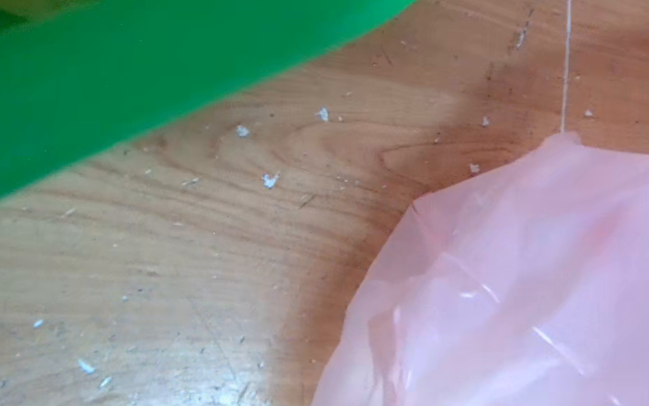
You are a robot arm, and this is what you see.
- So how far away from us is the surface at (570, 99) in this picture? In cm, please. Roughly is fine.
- 19 cm from the camera.
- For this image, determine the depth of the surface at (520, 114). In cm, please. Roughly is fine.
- Depth: 18 cm.
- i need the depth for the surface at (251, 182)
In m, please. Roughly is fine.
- It's 0.17 m away.
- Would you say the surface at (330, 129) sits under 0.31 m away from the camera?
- yes
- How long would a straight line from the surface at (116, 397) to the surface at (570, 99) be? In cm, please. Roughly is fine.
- Roughly 20 cm in a straight line.
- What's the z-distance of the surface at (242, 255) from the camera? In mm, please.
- I'd say 175 mm.
